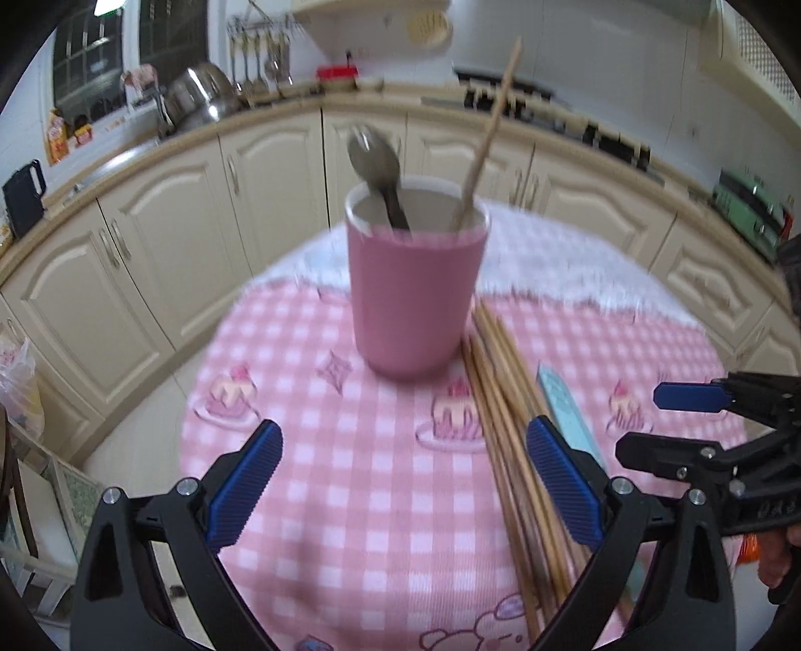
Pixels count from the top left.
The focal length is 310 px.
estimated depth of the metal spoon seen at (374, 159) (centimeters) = 16
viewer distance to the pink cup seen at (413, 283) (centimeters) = 15
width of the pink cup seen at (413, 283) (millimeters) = 71
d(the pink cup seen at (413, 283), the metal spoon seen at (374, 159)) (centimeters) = 9
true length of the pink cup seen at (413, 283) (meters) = 0.13
